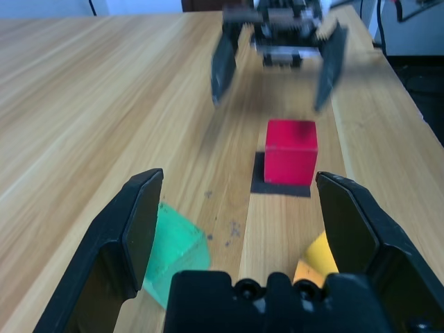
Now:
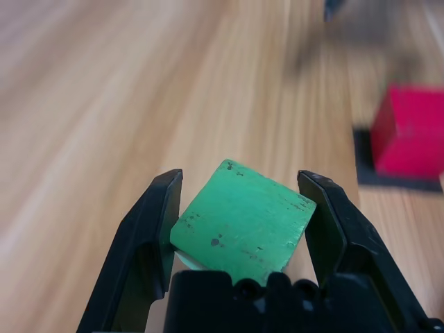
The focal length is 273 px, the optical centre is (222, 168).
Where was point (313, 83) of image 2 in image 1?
[233, 122]
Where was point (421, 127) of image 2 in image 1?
[282, 145]
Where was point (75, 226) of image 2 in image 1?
[25, 227]
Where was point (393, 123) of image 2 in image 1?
[266, 143]
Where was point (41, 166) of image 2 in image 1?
[6, 185]
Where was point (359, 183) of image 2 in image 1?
[251, 192]
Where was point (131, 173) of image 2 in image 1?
[78, 188]
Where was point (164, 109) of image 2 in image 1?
[115, 142]
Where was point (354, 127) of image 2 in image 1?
[256, 152]
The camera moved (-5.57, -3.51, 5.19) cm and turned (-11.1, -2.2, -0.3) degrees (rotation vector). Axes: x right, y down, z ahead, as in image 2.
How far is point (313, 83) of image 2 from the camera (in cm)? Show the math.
In image 1: (233, 122)
Lens distortion: small
With the camera's turn undone = (233, 122) rotated by (11.1, 2.2, 0.3) degrees = (245, 65)
Parallax in x = 245 - 313 = -68 px
Pixels from centre = 245 - 222 = 23 px
Depth = (focal length · move right - pixels from centre · move ahead) / parallax = (273 · (-5.57) - 23 · 5.19) / (-68) = (-1520.61 - 119.37) / (-68) = -1639.98 / (-68) = 24.1 cm
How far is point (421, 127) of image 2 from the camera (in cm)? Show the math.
In image 1: (282, 145)
Lens distortion: small
With the camera's turn undone = (282, 145) rotated by (11.1, 2.2, 0.3) degrees = (296, 90)
Parallax in x = 296 - 421 = -125 px
Pixels from centre = 296 - 222 = 74 px
Depth = (focal length · move right - pixels from centre · move ahead) / parallax = (273 · (-5.57) - 74 · 5.19) / (-125) = (-1520.61 - 384.06) / (-125) = -1904.67 / (-125) = 15.2 cm
